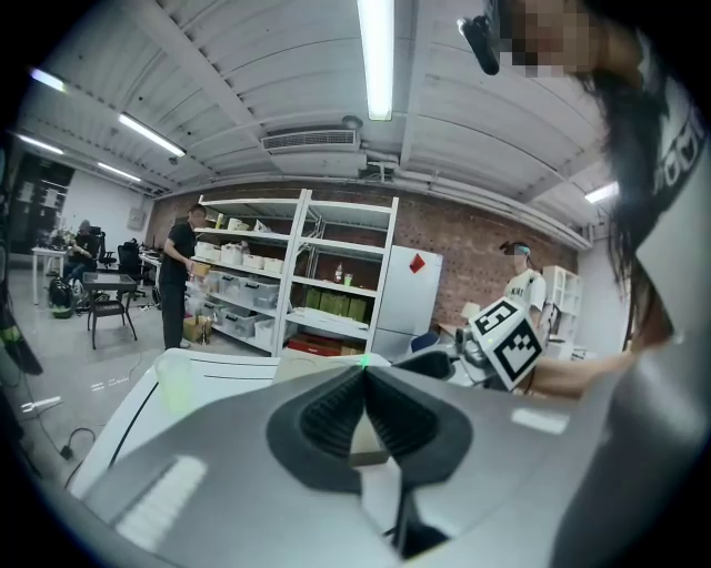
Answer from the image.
What's the straight distance from pixel (x=294, y=345) over to pixel (x=326, y=173), in meters?
2.41 m
Need depth of pixel (x=240, y=151) from the camera. (Unit: meters)
2.08 m
the depth at pixel (x=226, y=315), in meters?
1.69 m
Relative to the camera, is pixel (x=294, y=345) farther off than pixel (x=484, y=357)?
Yes
Which sits in front relative to the camera, pixel (x=326, y=173) or pixel (x=370, y=215)?
Pixel (x=370, y=215)
